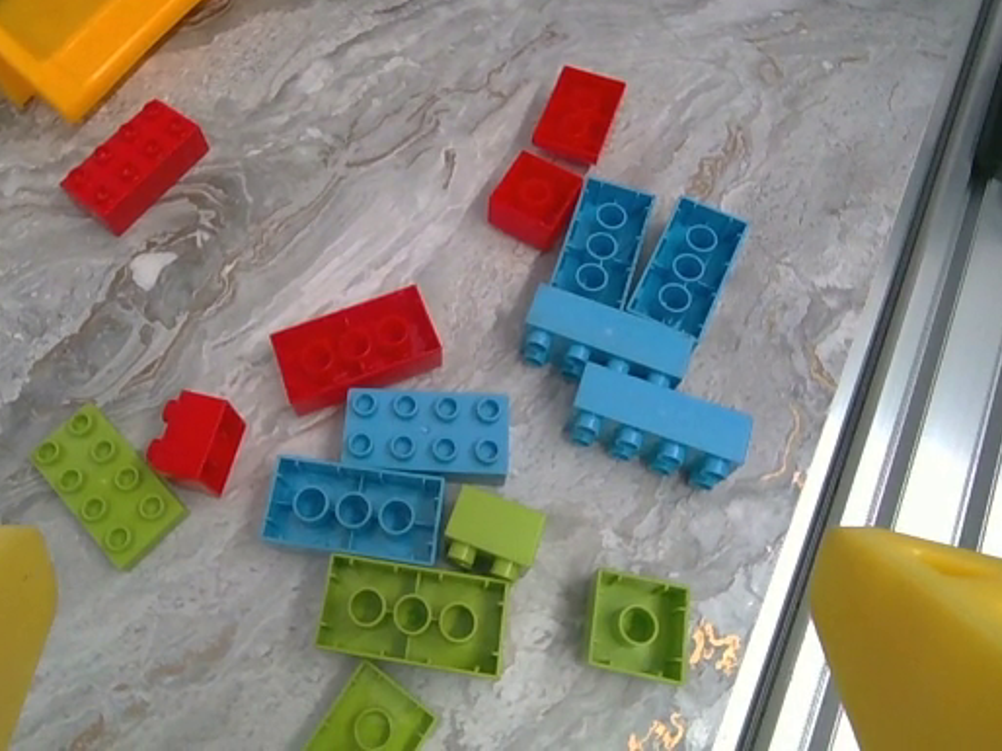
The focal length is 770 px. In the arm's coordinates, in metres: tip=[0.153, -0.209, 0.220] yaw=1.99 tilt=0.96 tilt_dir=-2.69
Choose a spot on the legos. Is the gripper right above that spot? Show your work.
Legos: at (425, 434)
Spot straight below the gripper: (461, 660)
Gap right in the image ~ -0.011 m
Gap up in the image ~ 0.078 m
Image right, in the arm's axes = (cos(yaw), sin(yaw)) = (cos(1.99), sin(1.99)) = (-0.407, 0.913)
Image up, in the arm's axes = (-sin(yaw), cos(yaw)) = (-0.913, -0.407)
Move = gap right * image right + gap up * image up = -0.011 * (-0.407, 0.913) + 0.078 * (-0.913, -0.407) = (-0.067, -0.042) m
Target = tip + move = (0.153, -0.209) + (-0.067, -0.042) = (0.086, -0.251) m
Distance to move = sqrt((-0.067)**2 + (-0.042)**2) = 0.079 m
Lined up (within 0.02 m)? 0.079 >= 0.02, so no
